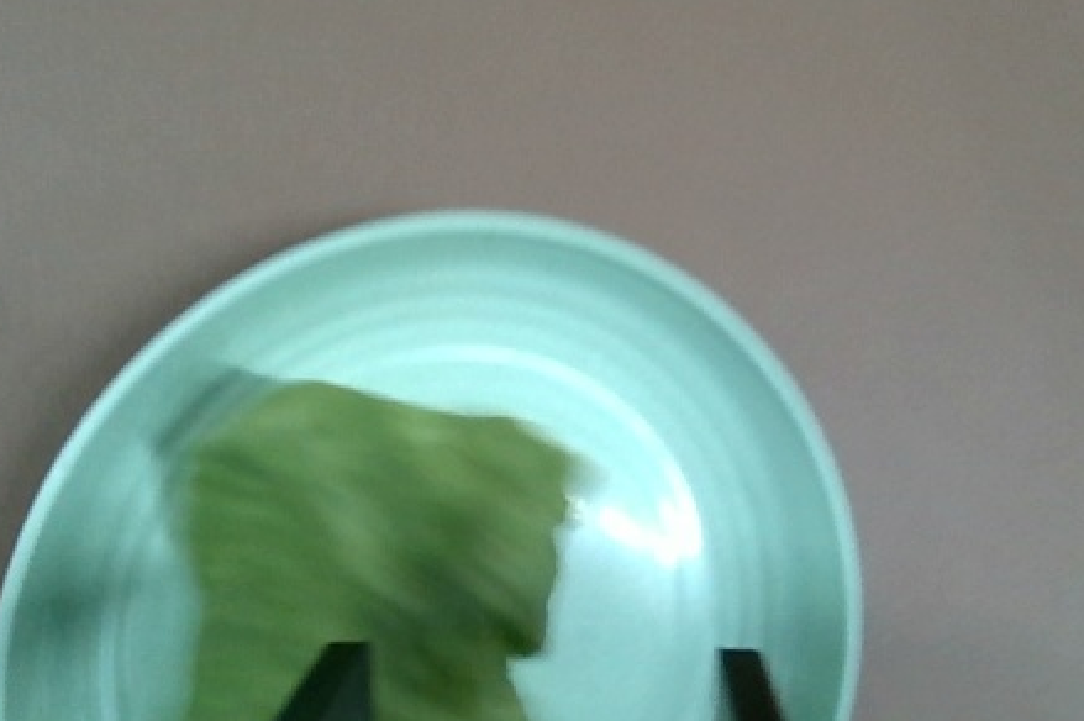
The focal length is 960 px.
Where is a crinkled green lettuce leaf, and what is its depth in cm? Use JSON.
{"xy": [351, 514], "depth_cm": 21.2}
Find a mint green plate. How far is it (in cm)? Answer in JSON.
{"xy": [707, 539], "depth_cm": 25.0}
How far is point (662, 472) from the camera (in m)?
0.246
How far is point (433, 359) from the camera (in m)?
0.224
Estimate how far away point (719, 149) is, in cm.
25.9
